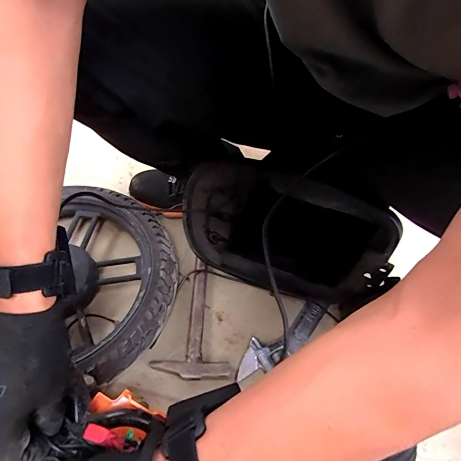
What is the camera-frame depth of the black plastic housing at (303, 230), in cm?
51.8
